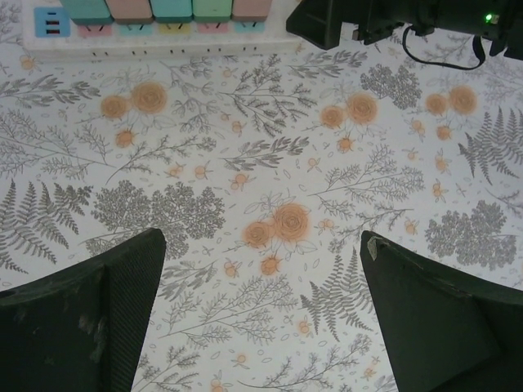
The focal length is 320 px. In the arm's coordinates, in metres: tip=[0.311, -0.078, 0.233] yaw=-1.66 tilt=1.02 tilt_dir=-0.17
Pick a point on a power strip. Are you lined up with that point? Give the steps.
Power strip: at (53, 38)
Going straight down, the gripper lands at: (236, 241)
Gap right in the image ≈ -0.204 m
Gap up in the image ≈ 0.217 m
Image right, in the arm's axes = (cos(yaw), sin(yaw)) = (cos(-1.66), sin(-1.66)) = (-0.089, -0.996)
Image up, in the arm's axes = (-sin(yaw), cos(yaw)) = (0.996, -0.089)
Move = gap right × image right + gap up × image up = -0.204 × (-0.089, -0.996) + 0.217 × (0.996, -0.089) = (0.234, 0.184) m
Target = tip + move = (0.311, -0.078) + (0.234, 0.184) = (0.545, 0.106) m
Length of the move = √(0.234² + 0.184²) = 0.298 m
Lined up (within 0.02 m)? 0.298 ≥ 0.02, so no
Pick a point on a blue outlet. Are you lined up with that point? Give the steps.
Blue outlet: at (51, 20)
Going straight down, the gripper lands at: (236, 241)
Gap right in the image ≈ -0.206 m
Gap up in the image ≈ 0.236 m
Image right, in the arm's axes = (cos(yaw), sin(yaw)) = (cos(-1.66), sin(-1.66)) = (-0.089, -0.996)
Image up, in the arm's axes = (-sin(yaw), cos(yaw)) = (0.996, -0.089)
Move = gap right × image right + gap up × image up = -0.206 × (-0.089, -0.996) + 0.236 × (0.996, -0.089) = (0.253, 0.184) m
Target = tip + move = (0.311, -0.078) + (0.253, 0.184) = (0.564, 0.106) m
Length of the move = √(0.253² + 0.184²) = 0.313 m
Lined up (within 0.02 m)? 0.313 ≥ 0.02, so no
